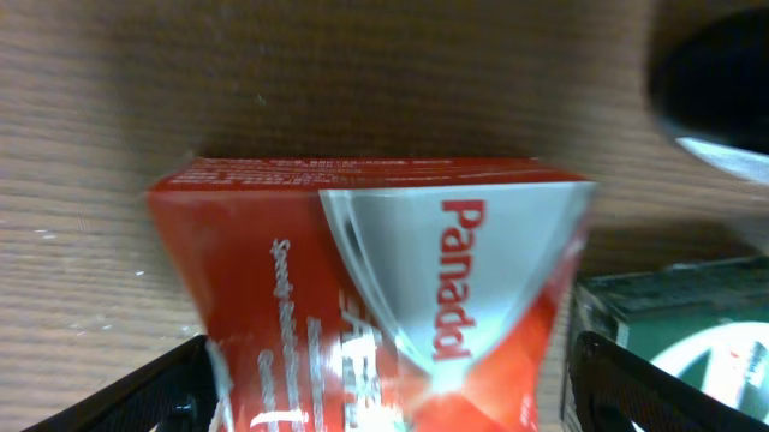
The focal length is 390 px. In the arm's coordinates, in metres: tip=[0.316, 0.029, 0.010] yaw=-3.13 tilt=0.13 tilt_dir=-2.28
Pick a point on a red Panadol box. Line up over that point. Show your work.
Red Panadol box: pixel (377, 269)
Spot straight below the gripper: (382, 354)
Offset right in the picture ≈ -0.002 m
Offset up in the picture ≈ 0.029 m
Picture right, in the arm's axes = (cos(yaw), sin(yaw)) = (cos(-3.13), sin(-3.13)) = (-1.000, -0.012)
Picture up, in the arm's axes = (-sin(yaw), cos(yaw)) = (0.012, -1.000)
Move = offset right × picture right + offset up × picture up = -0.002 × (-1.000, -0.012) + 0.029 × (0.012, -1.000) = (0.002, -0.029) m
Target = tip + move = (0.316, 0.029) + (0.002, -0.029) = (0.318, 0.000) m
Length of the move = √(0.002² + (-0.029)²) = 0.029 m
Already lined up (within 0.02 m)? 0.029 ≥ 0.02, so no
